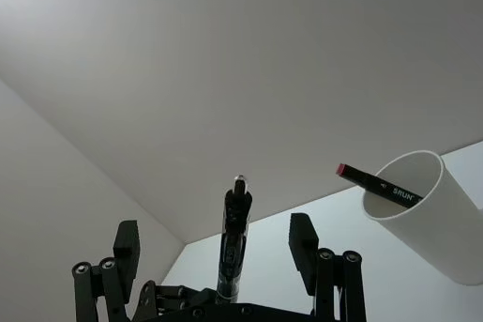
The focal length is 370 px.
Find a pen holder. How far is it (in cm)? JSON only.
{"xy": [444, 227], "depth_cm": 32.6}
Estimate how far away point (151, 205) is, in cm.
108.9
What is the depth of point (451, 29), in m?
0.415
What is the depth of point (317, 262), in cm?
14.4
